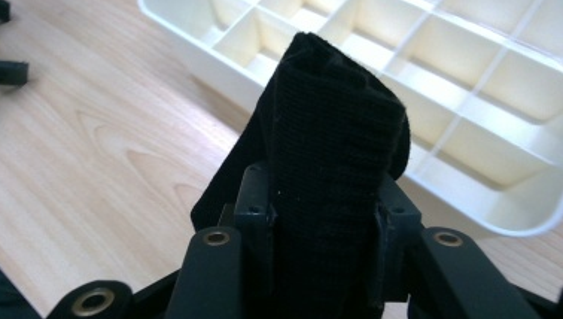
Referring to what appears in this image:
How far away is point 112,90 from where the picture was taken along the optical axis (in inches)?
11.87

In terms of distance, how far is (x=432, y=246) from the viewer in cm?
6.7

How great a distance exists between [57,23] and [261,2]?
0.24 meters

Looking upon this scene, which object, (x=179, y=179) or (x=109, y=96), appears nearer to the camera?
(x=179, y=179)

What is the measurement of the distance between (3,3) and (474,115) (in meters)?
0.46

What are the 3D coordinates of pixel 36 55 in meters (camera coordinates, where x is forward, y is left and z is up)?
(0.330, 0.249, 0.105)

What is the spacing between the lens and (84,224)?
0.26 m

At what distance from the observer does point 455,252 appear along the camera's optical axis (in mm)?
65

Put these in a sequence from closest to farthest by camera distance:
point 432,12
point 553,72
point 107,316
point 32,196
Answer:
point 107,316
point 553,72
point 432,12
point 32,196

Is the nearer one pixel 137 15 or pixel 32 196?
pixel 32 196

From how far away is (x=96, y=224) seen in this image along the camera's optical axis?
0.831 ft

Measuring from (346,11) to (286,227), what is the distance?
0.23 metres

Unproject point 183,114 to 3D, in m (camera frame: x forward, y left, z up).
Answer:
(0.282, 0.085, 0.039)

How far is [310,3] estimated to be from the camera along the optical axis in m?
0.31

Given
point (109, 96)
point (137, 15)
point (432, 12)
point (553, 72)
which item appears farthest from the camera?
point (137, 15)

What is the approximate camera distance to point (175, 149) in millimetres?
270

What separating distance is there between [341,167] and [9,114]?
36.0 centimetres

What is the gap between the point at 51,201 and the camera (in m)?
0.27

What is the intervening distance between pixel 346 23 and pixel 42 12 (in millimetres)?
327

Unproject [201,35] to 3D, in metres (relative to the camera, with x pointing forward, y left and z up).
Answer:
(0.301, 0.074, 0.115)

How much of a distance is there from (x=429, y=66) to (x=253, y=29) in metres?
0.15

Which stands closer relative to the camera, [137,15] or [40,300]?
[40,300]

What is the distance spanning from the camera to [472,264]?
2.42 inches
